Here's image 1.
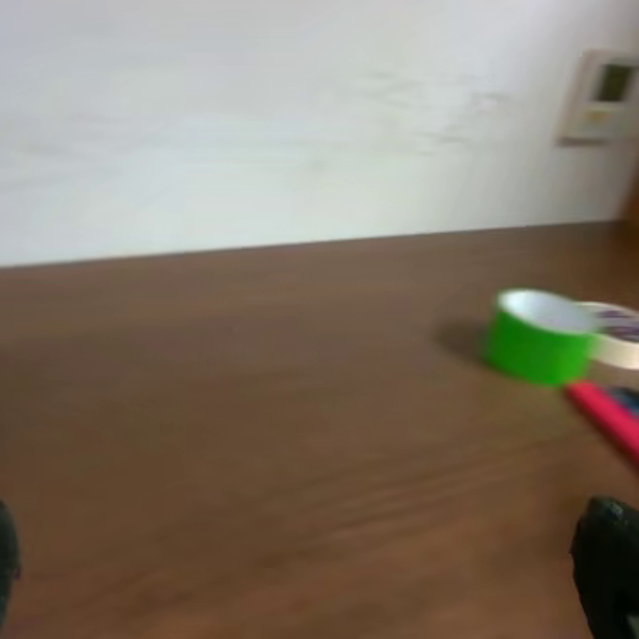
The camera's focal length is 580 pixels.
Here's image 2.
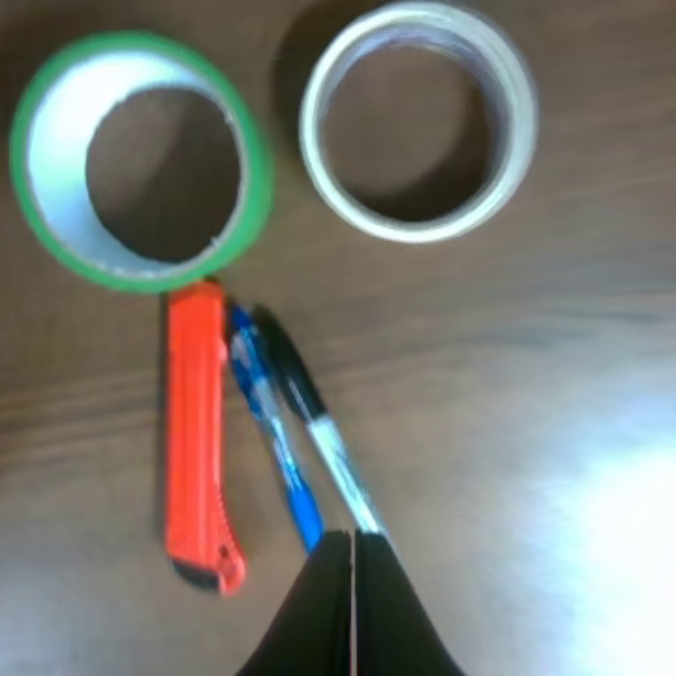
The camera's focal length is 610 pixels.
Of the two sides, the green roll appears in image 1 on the right.
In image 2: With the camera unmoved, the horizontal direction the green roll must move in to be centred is right.
